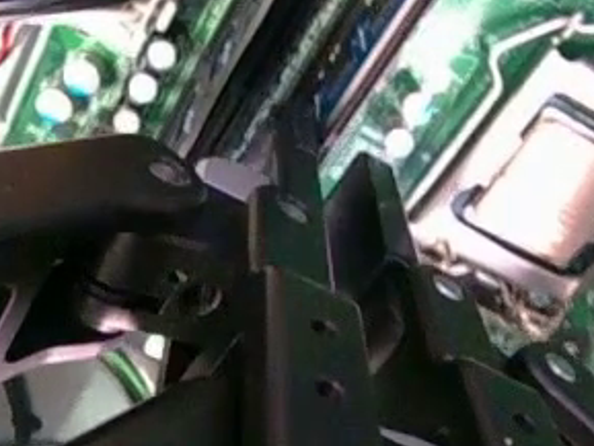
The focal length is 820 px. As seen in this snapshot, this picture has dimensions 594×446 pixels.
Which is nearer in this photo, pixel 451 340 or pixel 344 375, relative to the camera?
pixel 344 375

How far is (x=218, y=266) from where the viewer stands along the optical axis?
10.9 cm

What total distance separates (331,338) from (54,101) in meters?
0.11

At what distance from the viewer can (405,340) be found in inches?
4.63

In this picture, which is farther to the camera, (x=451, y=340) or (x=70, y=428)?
(x=70, y=428)

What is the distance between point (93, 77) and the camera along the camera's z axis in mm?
174

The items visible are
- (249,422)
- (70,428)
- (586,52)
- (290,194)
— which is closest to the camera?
(249,422)

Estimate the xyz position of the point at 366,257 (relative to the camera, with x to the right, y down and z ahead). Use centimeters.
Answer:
(1.2, 0.6, 13.7)

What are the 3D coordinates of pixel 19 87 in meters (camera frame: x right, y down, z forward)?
(-0.067, -0.033, 0.192)

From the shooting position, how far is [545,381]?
0.391 feet

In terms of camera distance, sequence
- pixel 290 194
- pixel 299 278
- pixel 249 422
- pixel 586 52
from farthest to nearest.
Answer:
1. pixel 586 52
2. pixel 290 194
3. pixel 299 278
4. pixel 249 422

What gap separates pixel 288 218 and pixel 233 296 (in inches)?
0.72

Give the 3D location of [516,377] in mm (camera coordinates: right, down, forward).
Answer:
(32, 23, 122)

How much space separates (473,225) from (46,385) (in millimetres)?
137

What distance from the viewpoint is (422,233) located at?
199 mm

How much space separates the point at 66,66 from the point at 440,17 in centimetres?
8.1

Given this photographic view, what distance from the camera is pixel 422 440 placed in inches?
3.88

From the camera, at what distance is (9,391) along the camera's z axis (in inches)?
9.64

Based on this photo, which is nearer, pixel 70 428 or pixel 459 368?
pixel 459 368

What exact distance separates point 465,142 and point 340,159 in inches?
1.13

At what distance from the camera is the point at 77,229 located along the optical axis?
98 mm

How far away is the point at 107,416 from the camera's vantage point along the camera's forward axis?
0.25 metres

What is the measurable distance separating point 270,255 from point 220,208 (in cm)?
1.4
